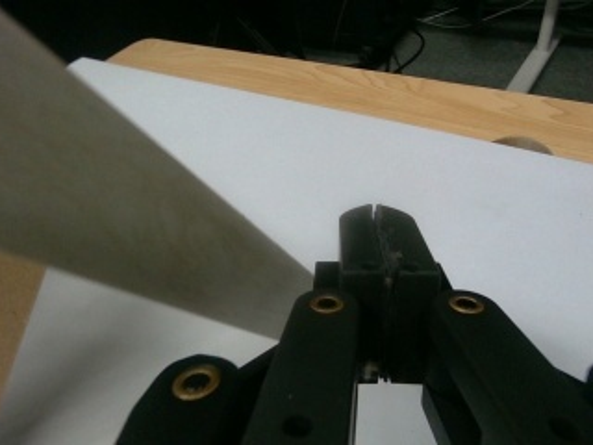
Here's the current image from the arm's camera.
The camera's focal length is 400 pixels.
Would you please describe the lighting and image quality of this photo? The lighting is rather dim, and the image is somewhat soft and grainy.
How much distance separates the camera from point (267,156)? 32.6 cm
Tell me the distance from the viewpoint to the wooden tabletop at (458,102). 34.9 cm
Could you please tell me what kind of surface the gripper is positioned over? A wooden table with a white sheet on it
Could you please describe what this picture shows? A black gripper with brass-coloured fittings is seen over a white sheet on a light wooden table, with a long beige piece extending in from the left and a dark floor area beyond.
